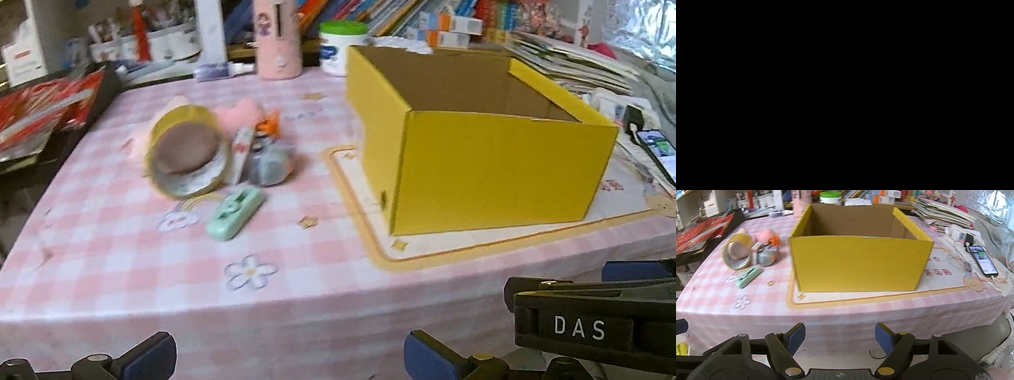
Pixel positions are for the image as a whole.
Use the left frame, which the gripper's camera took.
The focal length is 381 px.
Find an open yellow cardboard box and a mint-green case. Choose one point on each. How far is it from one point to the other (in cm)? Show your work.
Open yellow cardboard box: pixel (493, 167), depth ≈ 28.4 cm
Mint-green case: pixel (235, 213), depth ≈ 34.1 cm
Difference across the image ≈ 22.2 cm
Depth difference = 34.1 − 28.4 = 5.7 cm
Distance = √(difference across the image² + depth difference²) = √(22.2² + 5.7²) = 22.9 cm
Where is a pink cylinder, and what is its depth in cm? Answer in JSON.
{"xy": [276, 35], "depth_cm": 61.0}
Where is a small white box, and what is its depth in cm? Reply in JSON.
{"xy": [240, 147], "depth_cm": 36.9}
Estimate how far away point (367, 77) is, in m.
0.347
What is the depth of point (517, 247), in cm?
31.3
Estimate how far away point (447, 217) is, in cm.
31.8
